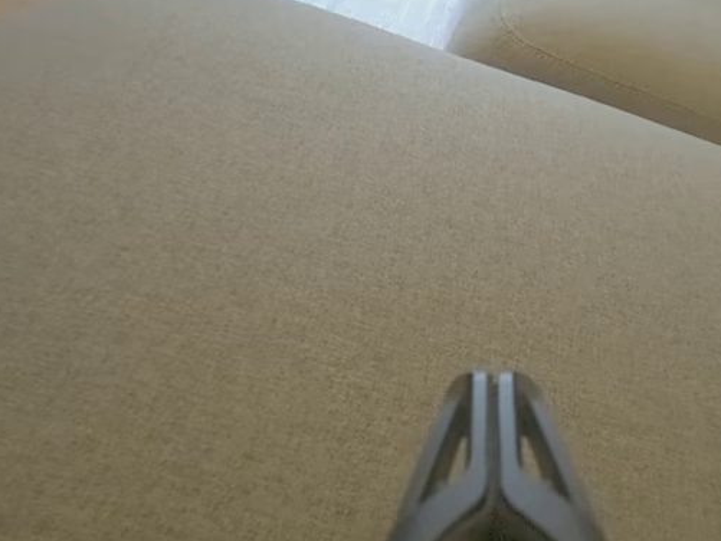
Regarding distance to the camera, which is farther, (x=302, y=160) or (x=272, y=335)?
(x=302, y=160)

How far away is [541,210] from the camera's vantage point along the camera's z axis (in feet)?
1.055

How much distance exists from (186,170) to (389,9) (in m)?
1.407

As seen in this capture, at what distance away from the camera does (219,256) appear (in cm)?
25.8

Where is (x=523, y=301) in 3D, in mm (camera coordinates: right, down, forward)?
(63, 12, 268)

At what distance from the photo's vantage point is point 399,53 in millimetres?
449

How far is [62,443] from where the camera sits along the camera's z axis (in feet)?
0.647

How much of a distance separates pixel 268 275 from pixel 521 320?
0.093m

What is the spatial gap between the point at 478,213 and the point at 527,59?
1.292ft

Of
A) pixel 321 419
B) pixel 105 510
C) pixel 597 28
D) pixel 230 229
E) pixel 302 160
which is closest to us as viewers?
pixel 105 510

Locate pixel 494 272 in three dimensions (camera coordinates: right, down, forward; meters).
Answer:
(0.054, 0.001, 0.278)

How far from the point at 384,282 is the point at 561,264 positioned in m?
0.081

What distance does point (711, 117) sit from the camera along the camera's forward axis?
2.081ft

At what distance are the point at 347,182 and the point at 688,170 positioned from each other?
221mm

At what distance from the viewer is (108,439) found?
200 mm

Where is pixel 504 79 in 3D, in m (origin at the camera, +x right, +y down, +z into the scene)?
(0.095, -0.125, 0.463)

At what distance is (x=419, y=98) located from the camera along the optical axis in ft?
1.286

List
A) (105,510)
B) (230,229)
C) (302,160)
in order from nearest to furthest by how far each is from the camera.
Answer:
(105,510)
(230,229)
(302,160)

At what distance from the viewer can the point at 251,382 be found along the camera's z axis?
0.724 ft

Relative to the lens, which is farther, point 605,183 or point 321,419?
point 605,183

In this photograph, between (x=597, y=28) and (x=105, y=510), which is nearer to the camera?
(x=105, y=510)

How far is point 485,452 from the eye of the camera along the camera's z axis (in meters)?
0.084

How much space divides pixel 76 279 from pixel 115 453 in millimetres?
67
